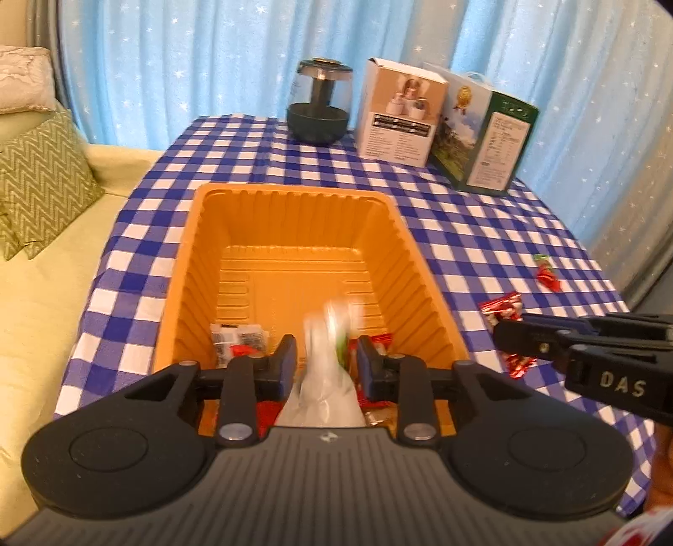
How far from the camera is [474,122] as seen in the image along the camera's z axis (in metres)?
0.463

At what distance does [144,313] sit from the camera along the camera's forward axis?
257 millimetres

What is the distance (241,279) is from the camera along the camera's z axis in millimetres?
309

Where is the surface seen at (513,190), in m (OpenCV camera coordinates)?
(0.420, -0.172, 0.608)

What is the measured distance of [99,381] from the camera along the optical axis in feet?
0.650

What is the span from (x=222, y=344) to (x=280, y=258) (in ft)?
0.442

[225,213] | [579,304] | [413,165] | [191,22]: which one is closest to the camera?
[225,213]

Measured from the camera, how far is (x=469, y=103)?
0.464 metres

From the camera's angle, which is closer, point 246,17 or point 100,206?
point 246,17

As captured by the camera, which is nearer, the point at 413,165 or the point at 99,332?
the point at 99,332

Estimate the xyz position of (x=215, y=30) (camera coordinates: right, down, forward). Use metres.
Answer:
(-0.320, -0.672, 0.668)

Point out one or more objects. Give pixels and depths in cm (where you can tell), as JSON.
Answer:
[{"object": "blurred white-and-green snack packet", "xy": [324, 370]}, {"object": "orange plastic tray", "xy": [290, 219], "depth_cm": 33.8}]

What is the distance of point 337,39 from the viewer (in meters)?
0.664

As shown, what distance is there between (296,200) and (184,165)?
0.254 metres

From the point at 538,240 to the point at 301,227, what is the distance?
0.420 m

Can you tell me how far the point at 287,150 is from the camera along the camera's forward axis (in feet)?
1.789

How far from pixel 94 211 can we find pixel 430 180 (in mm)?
1013

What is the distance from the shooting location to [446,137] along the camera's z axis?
0.550 m
